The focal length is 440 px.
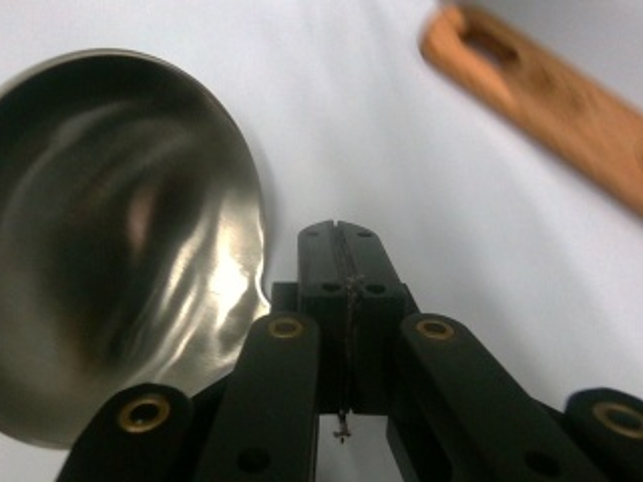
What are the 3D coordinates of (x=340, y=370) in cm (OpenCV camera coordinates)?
(0.3, 2.3, 8.0)

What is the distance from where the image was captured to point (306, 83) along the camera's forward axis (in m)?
0.138

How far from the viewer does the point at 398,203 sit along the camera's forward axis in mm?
126

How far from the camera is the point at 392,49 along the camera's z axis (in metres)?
0.146

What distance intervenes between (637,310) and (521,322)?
33 mm

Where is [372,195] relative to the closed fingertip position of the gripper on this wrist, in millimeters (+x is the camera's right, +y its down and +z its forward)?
(14, -19, 14)

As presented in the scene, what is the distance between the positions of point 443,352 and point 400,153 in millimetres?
77

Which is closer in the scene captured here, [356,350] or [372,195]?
[356,350]

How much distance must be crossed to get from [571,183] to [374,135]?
2.35 inches

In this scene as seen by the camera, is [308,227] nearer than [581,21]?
Yes

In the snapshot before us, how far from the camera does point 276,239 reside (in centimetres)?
9.8

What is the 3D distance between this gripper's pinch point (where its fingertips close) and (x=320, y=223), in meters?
0.012

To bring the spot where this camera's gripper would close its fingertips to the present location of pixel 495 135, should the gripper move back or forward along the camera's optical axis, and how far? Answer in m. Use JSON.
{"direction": "forward", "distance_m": 0.025}

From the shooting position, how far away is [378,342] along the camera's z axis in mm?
79

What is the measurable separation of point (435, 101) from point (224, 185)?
7.6 centimetres

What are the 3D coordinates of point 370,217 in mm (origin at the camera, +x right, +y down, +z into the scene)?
(14, -6, 124)

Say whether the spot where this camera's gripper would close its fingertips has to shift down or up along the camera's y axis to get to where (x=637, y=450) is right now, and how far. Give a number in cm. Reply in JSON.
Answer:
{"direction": "down", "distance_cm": 1.8}

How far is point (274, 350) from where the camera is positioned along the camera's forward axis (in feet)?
0.221

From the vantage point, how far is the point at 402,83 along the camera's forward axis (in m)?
0.142

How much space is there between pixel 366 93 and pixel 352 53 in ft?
0.054

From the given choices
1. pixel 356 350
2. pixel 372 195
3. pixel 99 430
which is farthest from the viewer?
pixel 372 195

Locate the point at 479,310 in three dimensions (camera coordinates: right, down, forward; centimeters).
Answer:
(4.1, 1.8, 11.8)

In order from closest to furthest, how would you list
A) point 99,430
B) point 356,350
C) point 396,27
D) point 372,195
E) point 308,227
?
point 99,430
point 356,350
point 308,227
point 372,195
point 396,27

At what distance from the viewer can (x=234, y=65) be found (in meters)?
0.138

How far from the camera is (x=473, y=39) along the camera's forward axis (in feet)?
0.458

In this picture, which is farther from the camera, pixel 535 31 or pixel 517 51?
pixel 535 31
